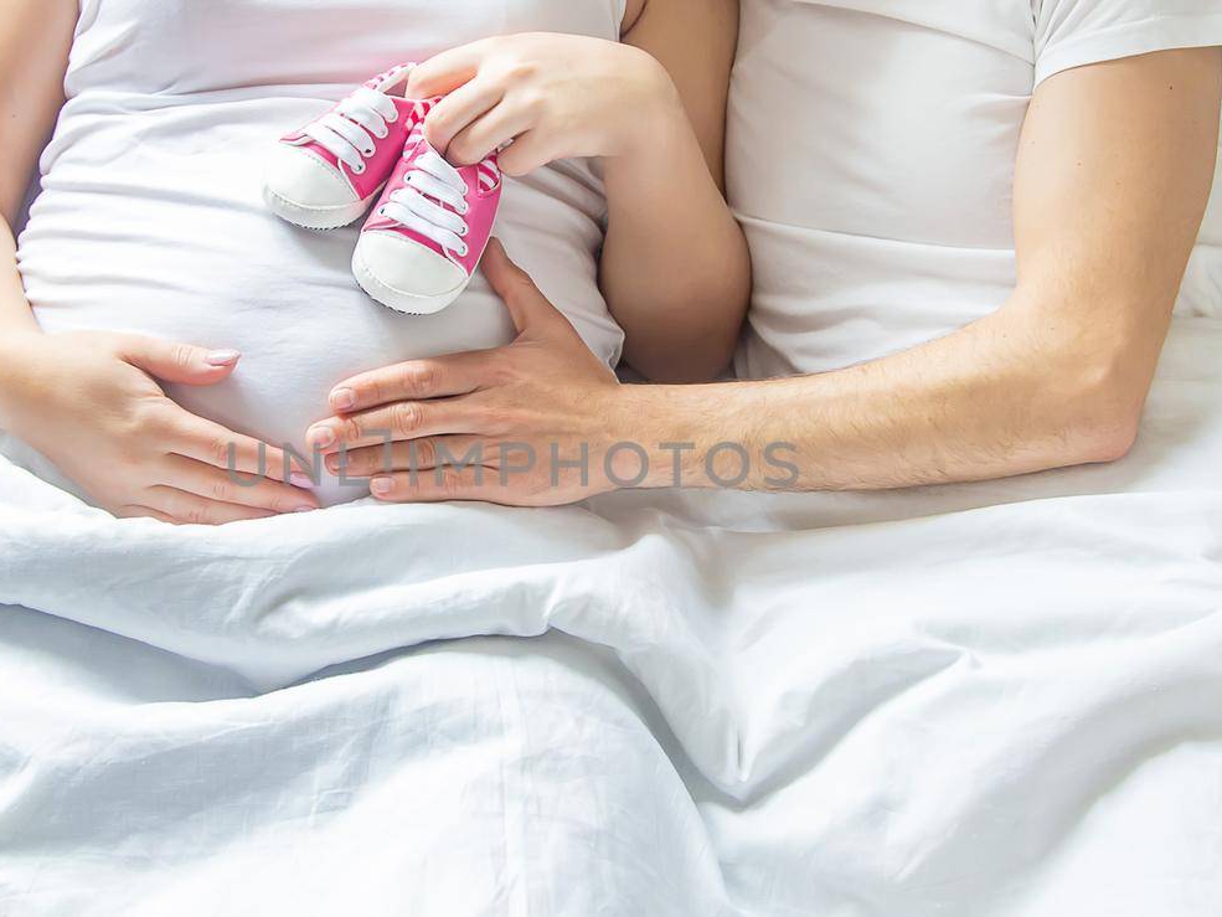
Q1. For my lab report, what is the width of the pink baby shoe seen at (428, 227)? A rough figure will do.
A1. around 51 millimeters

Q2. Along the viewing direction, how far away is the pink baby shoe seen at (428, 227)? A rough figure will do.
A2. around 734 millimeters

